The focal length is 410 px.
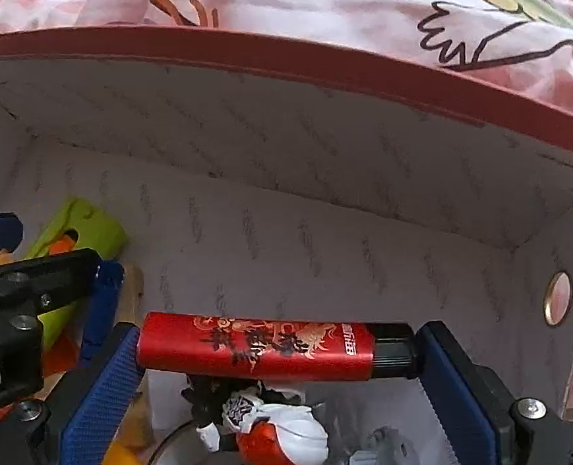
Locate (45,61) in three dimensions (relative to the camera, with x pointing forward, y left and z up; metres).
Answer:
(0.130, 0.096, 0.067)

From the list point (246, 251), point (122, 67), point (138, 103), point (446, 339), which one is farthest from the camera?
point (246, 251)

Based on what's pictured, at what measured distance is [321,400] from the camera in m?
0.15

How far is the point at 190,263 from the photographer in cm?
17.2

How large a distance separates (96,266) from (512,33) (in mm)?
201

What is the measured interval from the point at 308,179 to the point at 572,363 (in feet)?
0.39

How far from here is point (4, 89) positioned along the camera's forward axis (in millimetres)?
161

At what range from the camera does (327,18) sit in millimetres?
167

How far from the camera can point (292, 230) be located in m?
0.17

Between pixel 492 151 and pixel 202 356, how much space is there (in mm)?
100

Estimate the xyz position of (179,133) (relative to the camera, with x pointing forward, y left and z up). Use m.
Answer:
(0.161, 0.045, 0.041)

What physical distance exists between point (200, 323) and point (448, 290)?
10.1 centimetres

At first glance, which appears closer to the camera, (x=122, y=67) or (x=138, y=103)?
(x=122, y=67)

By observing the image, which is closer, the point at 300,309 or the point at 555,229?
the point at 555,229

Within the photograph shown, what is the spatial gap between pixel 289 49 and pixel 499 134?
0.06 meters

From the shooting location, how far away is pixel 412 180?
13.8 centimetres

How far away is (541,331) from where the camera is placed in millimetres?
115

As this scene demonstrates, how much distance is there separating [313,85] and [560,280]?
3.98 inches

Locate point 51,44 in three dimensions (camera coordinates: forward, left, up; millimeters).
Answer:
(119, 86, 68)

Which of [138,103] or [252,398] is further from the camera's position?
[138,103]

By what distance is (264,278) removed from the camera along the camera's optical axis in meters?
0.17

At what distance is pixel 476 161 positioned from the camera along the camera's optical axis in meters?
0.11

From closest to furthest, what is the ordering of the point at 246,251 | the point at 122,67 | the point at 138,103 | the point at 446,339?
the point at 446,339 < the point at 122,67 < the point at 138,103 < the point at 246,251
